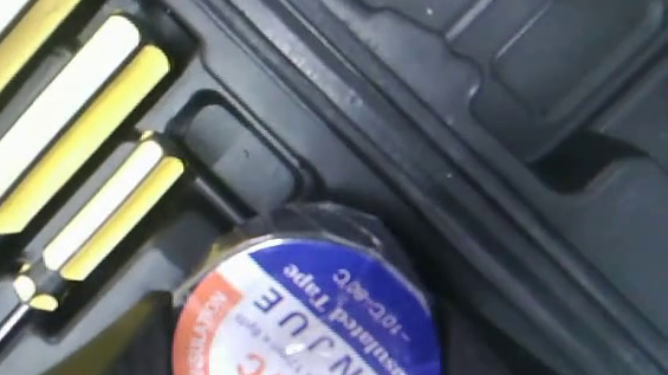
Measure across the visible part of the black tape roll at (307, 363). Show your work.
Actual size ≈ 4.9 cm
Edges: (172, 350), (440, 369)
Size in pixels = √((440 - 172)² + (369 - 350)²) = 269 px
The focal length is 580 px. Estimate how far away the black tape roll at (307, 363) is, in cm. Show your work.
Distance = focal length × actual size / size in pixels = 580 × 4.9 / 269 = 10.6 cm
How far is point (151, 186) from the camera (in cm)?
13.2
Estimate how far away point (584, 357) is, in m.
0.127
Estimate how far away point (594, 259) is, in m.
0.122
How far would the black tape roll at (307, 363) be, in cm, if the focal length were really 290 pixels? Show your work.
Distance = focal length × actual size / size in pixels = 290 × 4.9 / 269 = 5.3 cm
